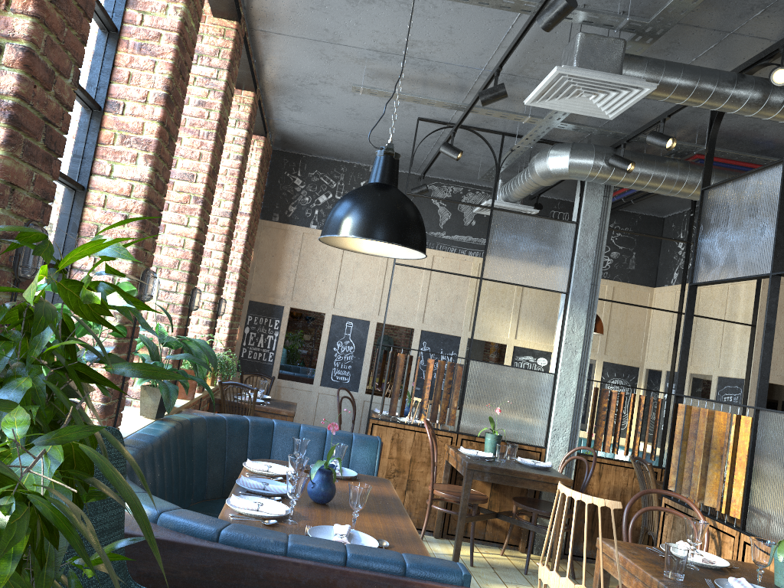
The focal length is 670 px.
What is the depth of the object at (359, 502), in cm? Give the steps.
Edges: (354, 482), (354, 528)
Real size ≈ 18.4 cm
Size in the image = 528 − 482 = 46 px
Depth = focal length × real size ÷ size in the image = 670 × 18.4 ÷ 46 = 268.0 cm
